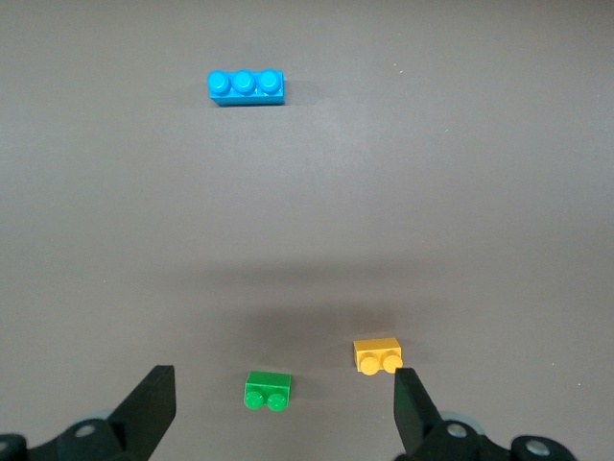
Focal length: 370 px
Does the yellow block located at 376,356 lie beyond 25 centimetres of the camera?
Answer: Yes.
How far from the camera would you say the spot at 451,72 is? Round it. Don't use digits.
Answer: Fifty centimetres.
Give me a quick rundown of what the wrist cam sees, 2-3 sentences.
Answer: Three toy bricks are lying on a plain grey surface: a blue one near the top, and a green one and a yellow-orange one near the bottom. Two black gripper fingers come in from the bottom corners. Soft shadows fall across the surface.
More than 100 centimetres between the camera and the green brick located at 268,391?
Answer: No.
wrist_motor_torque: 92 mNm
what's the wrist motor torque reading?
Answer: 92 mNm
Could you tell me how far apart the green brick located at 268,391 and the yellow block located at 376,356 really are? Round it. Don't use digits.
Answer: Sixteen centimetres.
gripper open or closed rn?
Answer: It's open.
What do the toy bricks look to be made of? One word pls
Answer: Plastic
